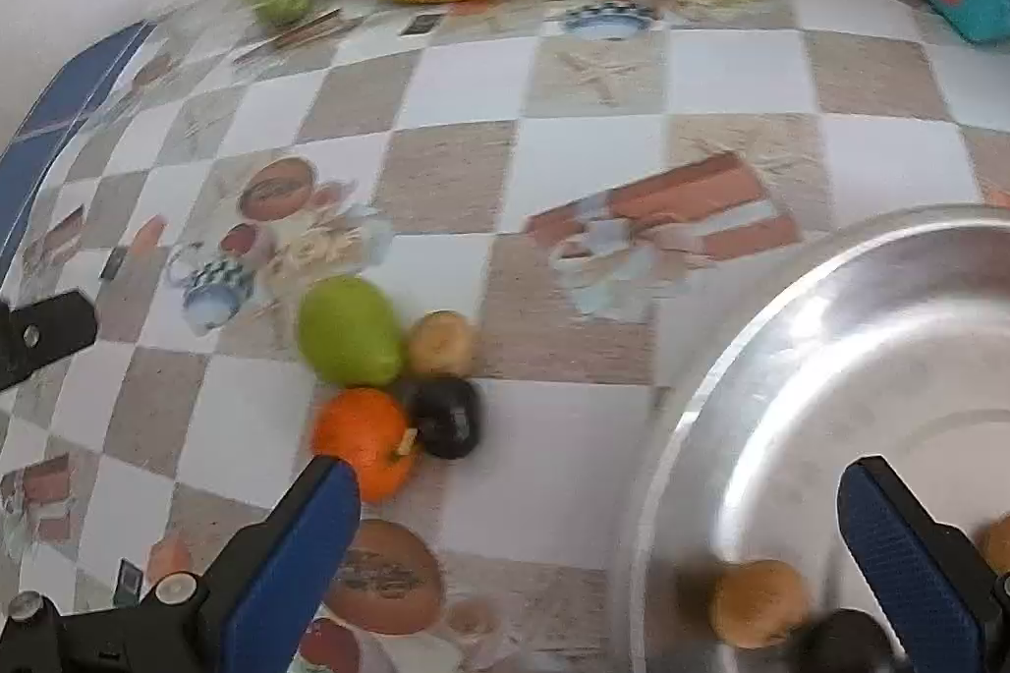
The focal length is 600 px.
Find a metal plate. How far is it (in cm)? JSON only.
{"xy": [1003, 356], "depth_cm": 17.5}
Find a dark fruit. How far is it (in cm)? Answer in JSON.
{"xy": [441, 405], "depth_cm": 18.2}
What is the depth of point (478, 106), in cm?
27.6
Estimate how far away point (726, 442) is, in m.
0.168
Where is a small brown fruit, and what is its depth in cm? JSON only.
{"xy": [757, 599], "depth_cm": 14.0}
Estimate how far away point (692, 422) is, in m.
0.157
